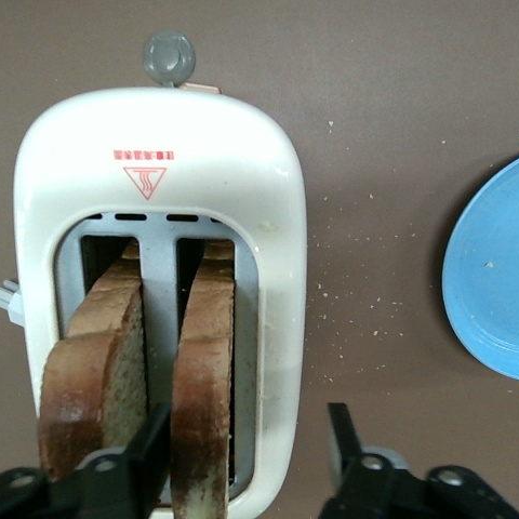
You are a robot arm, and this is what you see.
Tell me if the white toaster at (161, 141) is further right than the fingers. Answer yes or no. no
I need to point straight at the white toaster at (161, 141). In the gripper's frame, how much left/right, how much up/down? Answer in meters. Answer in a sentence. To line the gripper up with the white toaster at (161, 141) in its own frame, it should move 0.04 m to the left and 0.11 m up.
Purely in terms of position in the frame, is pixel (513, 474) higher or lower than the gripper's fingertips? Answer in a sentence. Pixel (513, 474) is lower in the frame.
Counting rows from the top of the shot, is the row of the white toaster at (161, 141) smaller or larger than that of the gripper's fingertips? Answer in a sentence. The row number is smaller for the white toaster at (161, 141).
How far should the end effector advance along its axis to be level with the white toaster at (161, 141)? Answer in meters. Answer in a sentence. In the pointing direction, the distance still to close between the jaws and the white toaster at (161, 141) is 0.01 m.
